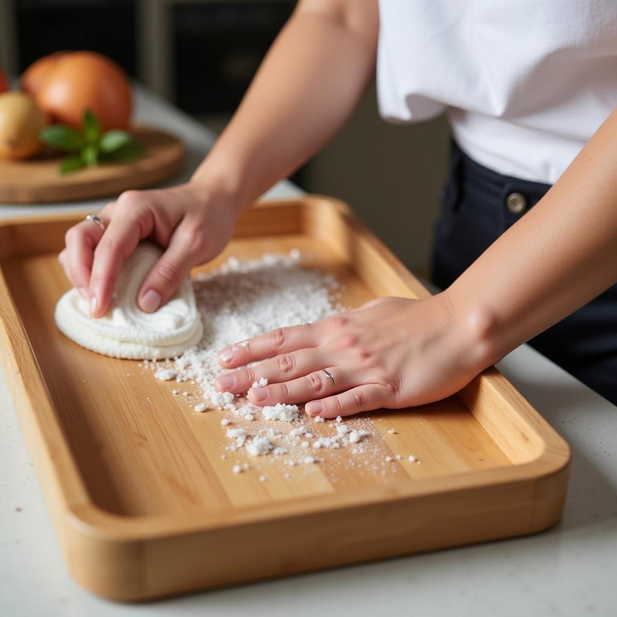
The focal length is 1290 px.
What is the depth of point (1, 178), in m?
1.218
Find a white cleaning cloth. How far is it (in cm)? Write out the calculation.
Pixel: (131, 319)
Endpoints: (56, 319), (198, 314)
Size in pixels = sqrt((198 - 56)^2 + (319 - 314)^2) = 142 px
Physical size ≈ 10.0 cm
Distance from the camera = focal length * physical size / size in pixels = 1290 * 10.0 / 142 = 90.8 cm
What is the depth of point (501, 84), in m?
0.947
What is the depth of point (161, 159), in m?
1.289
